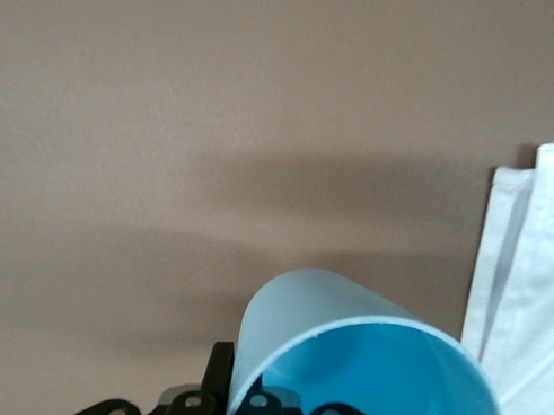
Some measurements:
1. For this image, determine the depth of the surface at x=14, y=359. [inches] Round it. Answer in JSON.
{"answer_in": 10}
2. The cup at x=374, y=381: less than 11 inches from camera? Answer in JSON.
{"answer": true}
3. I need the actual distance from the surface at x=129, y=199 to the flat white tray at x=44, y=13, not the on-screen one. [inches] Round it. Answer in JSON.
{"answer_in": null}
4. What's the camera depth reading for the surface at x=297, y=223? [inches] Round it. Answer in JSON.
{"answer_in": 9}
